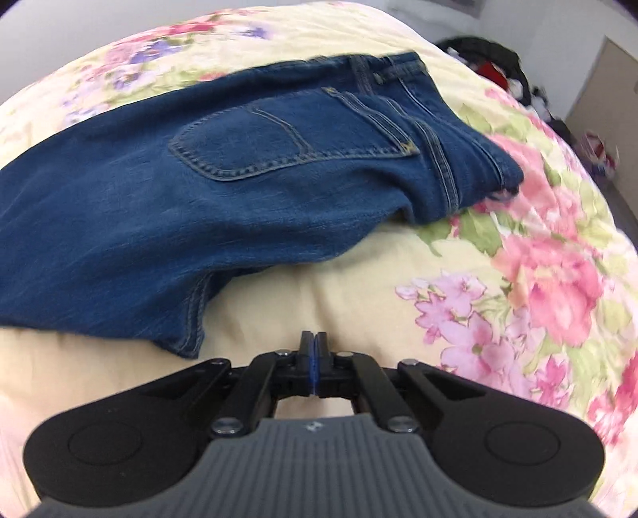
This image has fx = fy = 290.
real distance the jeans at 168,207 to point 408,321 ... 17.2 centimetres
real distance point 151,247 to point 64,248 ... 9.2 centimetres
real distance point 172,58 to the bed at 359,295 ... 47.7 centimetres
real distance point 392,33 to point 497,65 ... 175.6 centimetres
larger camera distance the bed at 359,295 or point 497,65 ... point 497,65
